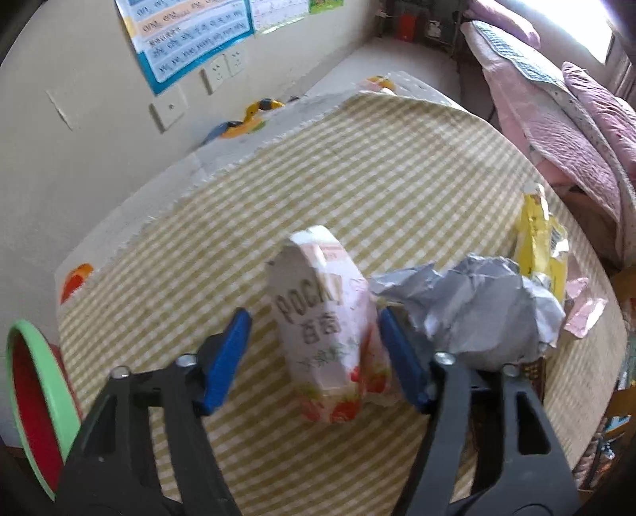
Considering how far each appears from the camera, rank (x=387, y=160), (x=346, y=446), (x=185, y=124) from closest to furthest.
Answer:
(x=346, y=446), (x=387, y=160), (x=185, y=124)

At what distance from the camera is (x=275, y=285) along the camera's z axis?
0.119 metres

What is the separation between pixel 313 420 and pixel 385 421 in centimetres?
4.7

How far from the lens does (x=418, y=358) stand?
0.241 ft

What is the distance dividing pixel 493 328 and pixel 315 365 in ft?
0.251

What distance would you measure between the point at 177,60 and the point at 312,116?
0.471m

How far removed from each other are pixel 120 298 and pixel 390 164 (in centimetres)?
24.5

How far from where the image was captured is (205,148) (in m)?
0.204

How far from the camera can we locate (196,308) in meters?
0.143

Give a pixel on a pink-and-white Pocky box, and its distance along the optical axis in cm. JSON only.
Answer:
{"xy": [330, 330], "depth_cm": 9.8}

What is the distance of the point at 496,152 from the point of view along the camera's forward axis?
7.70 inches

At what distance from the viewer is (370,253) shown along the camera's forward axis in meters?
0.155

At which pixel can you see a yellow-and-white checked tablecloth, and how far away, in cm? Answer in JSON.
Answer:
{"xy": [357, 167], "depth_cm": 18.5}

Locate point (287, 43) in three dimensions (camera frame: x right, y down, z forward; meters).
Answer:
(-0.109, -0.780, 0.681)

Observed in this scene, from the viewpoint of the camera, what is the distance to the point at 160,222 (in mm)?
170

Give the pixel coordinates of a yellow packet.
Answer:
[541, 238]

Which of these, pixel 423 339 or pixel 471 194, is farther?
pixel 471 194

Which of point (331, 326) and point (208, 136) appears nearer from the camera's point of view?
point (331, 326)

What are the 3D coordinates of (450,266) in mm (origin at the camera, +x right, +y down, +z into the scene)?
(92, 12, 149)

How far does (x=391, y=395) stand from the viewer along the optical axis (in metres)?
0.105
